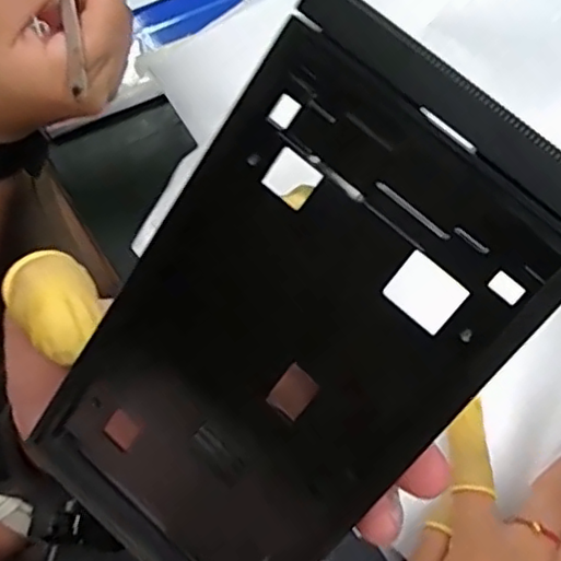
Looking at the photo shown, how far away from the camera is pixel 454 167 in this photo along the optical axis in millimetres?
127

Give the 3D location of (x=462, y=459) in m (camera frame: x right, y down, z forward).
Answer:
(0.083, 0.078, 0.305)

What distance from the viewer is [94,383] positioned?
179 millimetres

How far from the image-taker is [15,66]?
31.0 centimetres

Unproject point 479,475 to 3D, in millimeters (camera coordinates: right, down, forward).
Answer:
(90, 84, 302)

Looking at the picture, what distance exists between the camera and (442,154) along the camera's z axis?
0.126 m

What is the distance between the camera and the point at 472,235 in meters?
0.130

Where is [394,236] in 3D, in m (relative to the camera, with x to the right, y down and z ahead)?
(0.024, -0.010, 0.138)

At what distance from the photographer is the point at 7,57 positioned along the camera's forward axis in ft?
1.011

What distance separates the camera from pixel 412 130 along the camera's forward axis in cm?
12.6

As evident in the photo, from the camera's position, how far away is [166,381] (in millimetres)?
173

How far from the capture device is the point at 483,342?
135 millimetres
